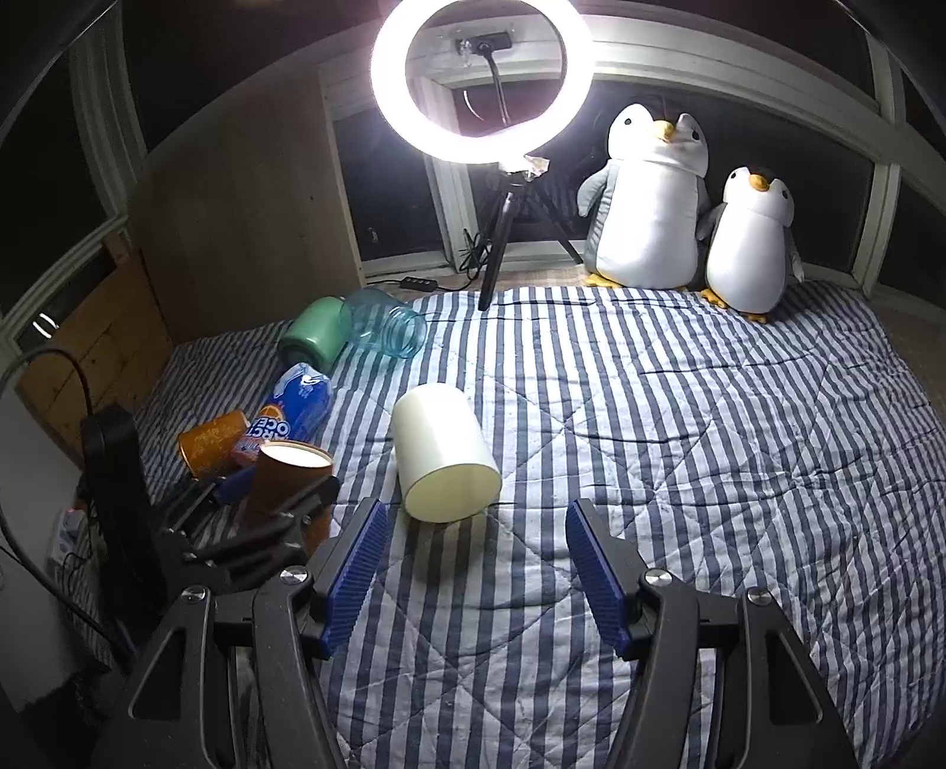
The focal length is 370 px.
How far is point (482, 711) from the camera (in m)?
0.19
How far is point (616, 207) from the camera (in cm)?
44.2
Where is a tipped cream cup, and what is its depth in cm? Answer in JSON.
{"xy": [443, 452], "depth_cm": 25.8}
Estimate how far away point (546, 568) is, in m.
0.26
